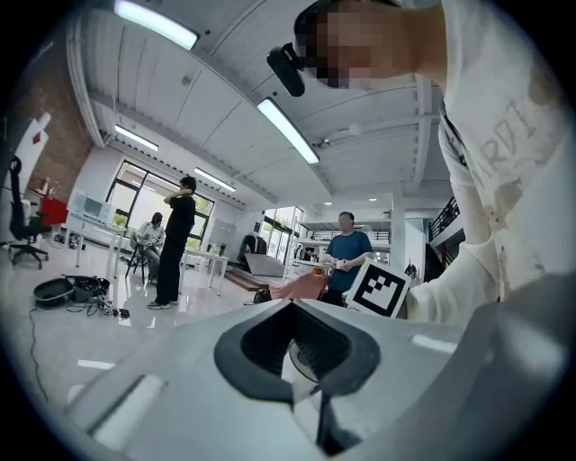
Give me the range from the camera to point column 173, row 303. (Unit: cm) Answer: about 136.9 cm
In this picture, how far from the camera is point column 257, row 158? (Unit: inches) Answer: about 107.6 in
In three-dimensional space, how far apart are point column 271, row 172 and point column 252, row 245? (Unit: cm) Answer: about 295.3 cm
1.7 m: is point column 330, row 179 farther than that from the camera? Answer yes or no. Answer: yes
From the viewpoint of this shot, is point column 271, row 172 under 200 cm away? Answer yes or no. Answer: no
